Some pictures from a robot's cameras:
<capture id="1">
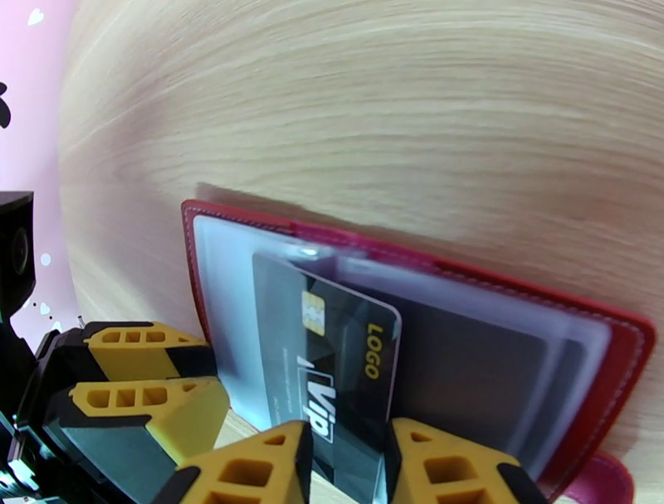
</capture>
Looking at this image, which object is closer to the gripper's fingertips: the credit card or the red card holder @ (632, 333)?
credit card
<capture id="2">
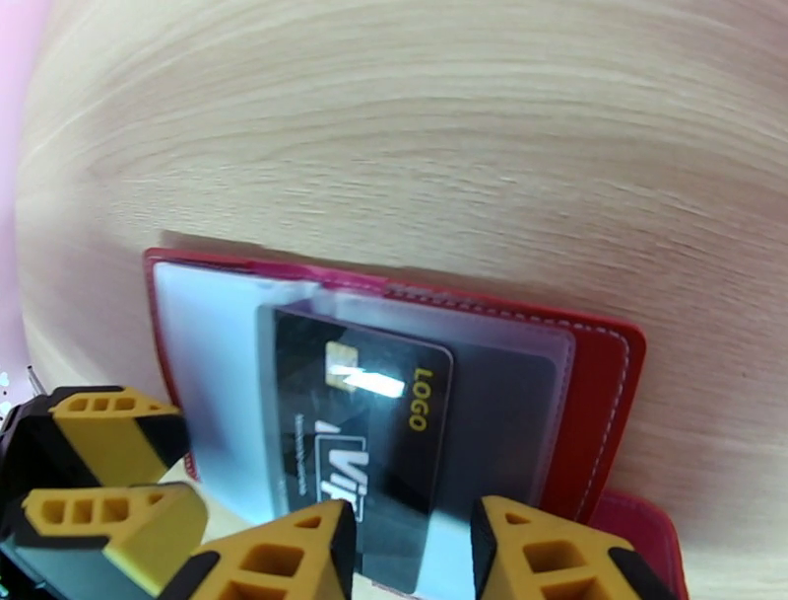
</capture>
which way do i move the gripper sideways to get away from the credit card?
right
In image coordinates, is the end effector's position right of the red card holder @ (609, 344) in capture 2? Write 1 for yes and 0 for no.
0
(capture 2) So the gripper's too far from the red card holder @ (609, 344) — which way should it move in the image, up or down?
up
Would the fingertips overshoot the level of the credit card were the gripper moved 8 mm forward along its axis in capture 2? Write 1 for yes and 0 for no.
0
